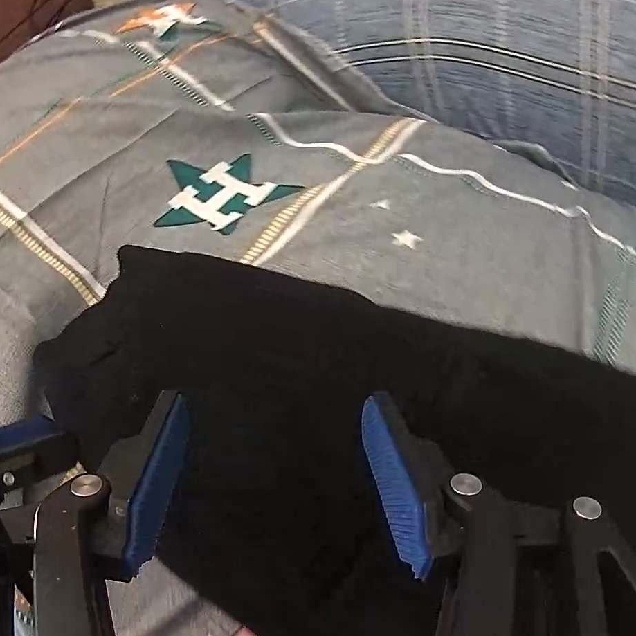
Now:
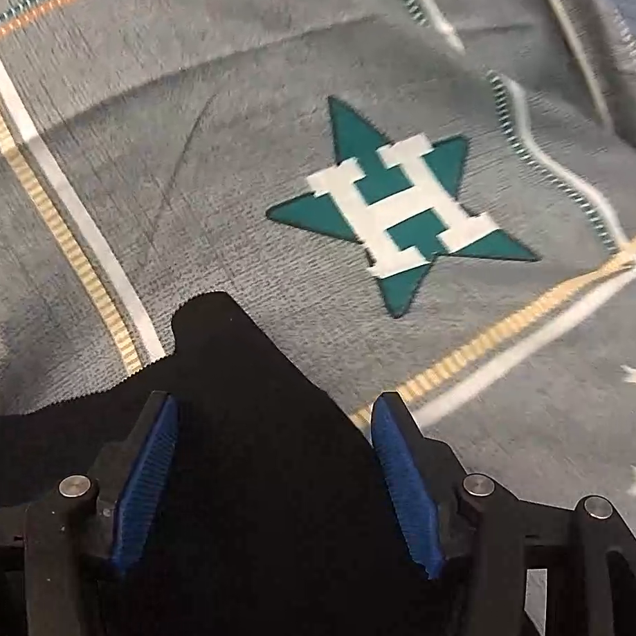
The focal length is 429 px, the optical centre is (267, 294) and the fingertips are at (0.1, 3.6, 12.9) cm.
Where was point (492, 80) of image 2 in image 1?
[251, 119]
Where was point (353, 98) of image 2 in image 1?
[180, 156]
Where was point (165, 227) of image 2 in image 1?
[104, 244]
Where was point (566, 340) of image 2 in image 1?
[326, 206]
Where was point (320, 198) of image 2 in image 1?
[178, 209]
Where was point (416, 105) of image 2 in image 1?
[216, 147]
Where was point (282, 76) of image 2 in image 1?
[142, 157]
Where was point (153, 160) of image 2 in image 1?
[90, 214]
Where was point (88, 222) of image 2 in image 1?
[63, 253]
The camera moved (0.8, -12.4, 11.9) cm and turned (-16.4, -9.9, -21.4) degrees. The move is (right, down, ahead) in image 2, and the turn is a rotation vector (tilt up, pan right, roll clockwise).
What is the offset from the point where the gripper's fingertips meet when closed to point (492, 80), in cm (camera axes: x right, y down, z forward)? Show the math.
Same point in image 1: (251, 119)
Lens distortion: too large to triangulate
Depth ≈ 16.7 cm
Right of the camera ≈ 10.9 cm
Down from the camera ≈ -10.3 cm
Offset = (right, down, depth) − fingertips = (10.9, -10.3, 16.7) − (0.1, 3.6, 12.9) = (10.8, -13.9, 3.8) cm
If I closed now, would that point be between the fingertips? no
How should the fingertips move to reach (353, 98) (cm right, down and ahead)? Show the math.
Same point in image 1: (180, 156)
Lens distortion: large, but it mostly cancels out here
Corrected for the turn = (180, 156) rotated by (16.4, 9.9, 21.4) degrees = (336, -5)
Parallax in y = -5 − 98 = -103 px
Pixels from centre = -5 − 294 = -299 px
Depth = (focal length × move down − pixels from centre × move ahead) ÷ parallax = (429 × (-12.4) − (-299) × 11.9) ÷ (-103) = (-5319.6 − (-3558.1)) ÷ (-103) = -1761.5 ÷ (-103) = 17.1 cm
Right of the camera ≈ 3.8 cm
Down from the camera ≈ -8.6 cm
Offset = (right, down, depth) − fingertips = (3.8, -8.6, 17.1) − (0.1, 3.6, 12.9) = (3.7, -12.2, 4.2) cm
If I closed now, would that point be between the fingertips? no
